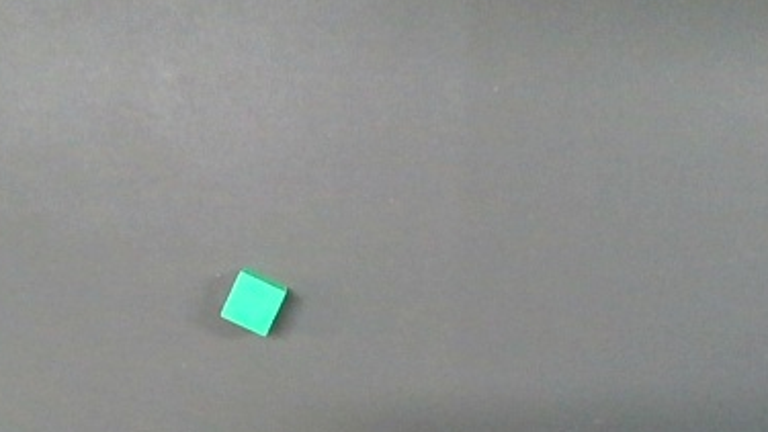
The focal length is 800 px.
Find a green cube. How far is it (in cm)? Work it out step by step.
Pixel: (252, 301)
Edge pixels: (242, 327), (266, 279)
Size in pixels = sqrt((266 - 242)**2 + (327 - 279)**2) = 54 px
Real size ~ 3.8 cm
Distance from the camera = focal length * real size / size in pixels = 800 * 3.8 / 54 = 56.3 cm
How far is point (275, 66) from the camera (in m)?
0.56
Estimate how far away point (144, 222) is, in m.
0.58
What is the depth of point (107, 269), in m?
0.59
